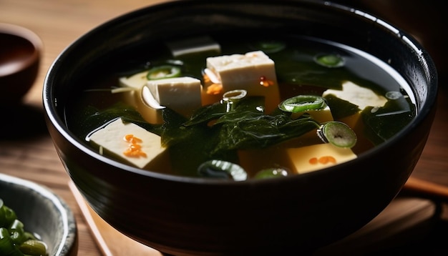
Query: Okay, and how long is the miso soup at pixel <240, 105>?
Result: Roughly 4.3 inches.
Query: Please estimate the real-world length of the green vegetable piece at pixel <222, 170>, taking its longest visible dimension.
Result: Roughly 0.5 inches.
Query: How far away does the white tofu cube at pixel <122, 146> sit from the point where this was shot?
Result: Roughly 10.1 inches.
Query: What distance separates the yellow tofu cube at pixel <318, 156> from the camera?
Result: Roughly 10.0 inches.
